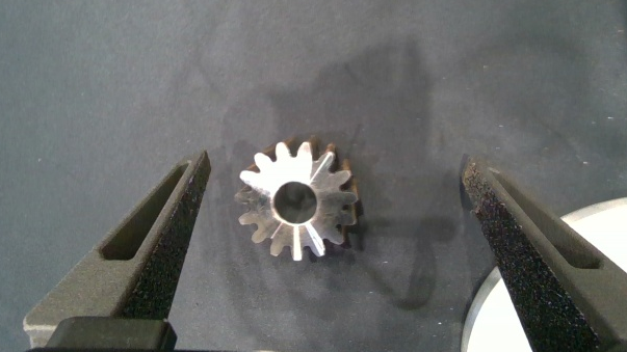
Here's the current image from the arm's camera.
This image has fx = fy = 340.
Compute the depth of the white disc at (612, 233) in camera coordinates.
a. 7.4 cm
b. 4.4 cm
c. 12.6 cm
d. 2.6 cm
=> c.
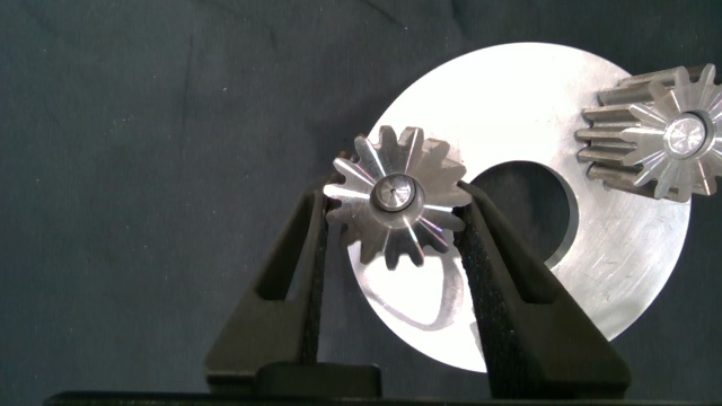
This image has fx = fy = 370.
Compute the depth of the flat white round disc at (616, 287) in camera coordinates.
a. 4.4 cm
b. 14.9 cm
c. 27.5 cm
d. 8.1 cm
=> b.
